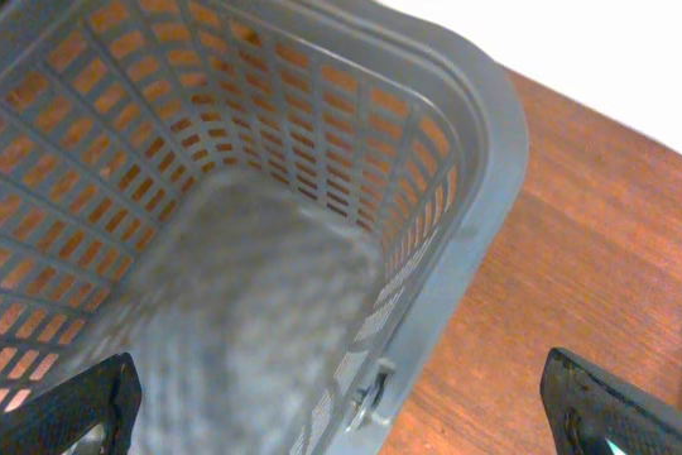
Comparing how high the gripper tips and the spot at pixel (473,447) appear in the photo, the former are higher.
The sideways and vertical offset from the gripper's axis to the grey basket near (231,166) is 0.128 meters left and 0.069 meters down.
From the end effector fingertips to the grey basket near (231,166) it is 0.405 meters.
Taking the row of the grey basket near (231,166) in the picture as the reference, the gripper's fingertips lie below it.
